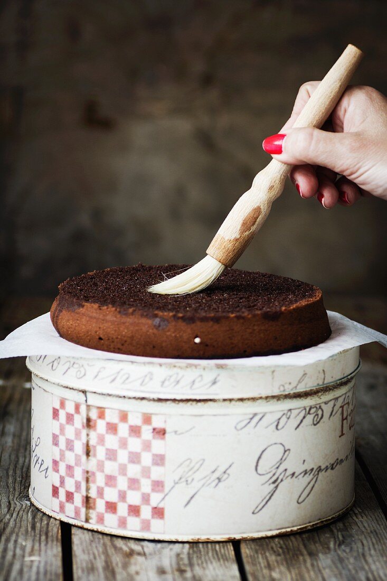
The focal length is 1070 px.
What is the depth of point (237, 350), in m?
0.689
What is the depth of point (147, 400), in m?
0.679
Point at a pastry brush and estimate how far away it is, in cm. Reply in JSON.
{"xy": [261, 190], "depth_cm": 74.2}
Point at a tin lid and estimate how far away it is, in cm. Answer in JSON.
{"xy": [191, 377], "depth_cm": 67.5}
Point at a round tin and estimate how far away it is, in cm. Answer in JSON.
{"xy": [191, 445], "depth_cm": 68.1}
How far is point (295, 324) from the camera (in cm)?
70.4
